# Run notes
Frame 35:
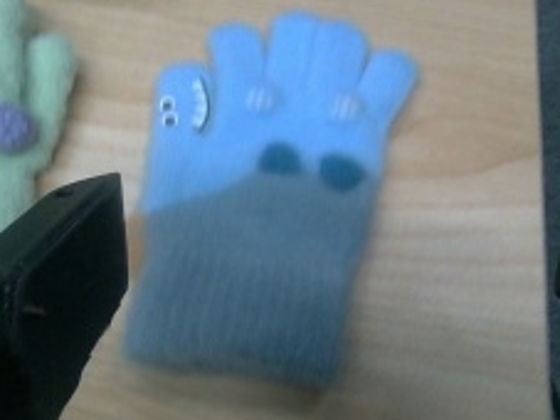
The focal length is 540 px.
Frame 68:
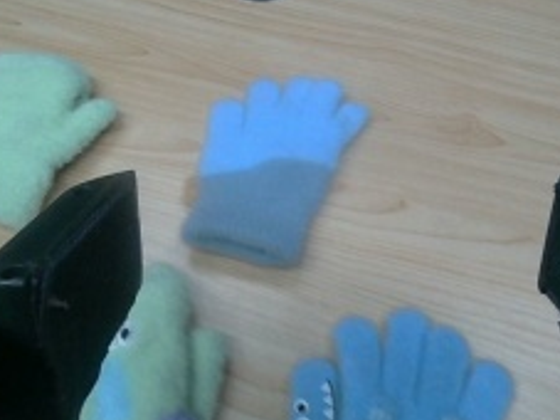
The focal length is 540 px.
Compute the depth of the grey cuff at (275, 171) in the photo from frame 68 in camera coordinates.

28.0 centimetres

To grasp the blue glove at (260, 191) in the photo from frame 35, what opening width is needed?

7.0 centimetres

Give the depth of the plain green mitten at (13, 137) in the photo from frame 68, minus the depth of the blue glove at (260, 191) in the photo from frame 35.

12.3 centimetres

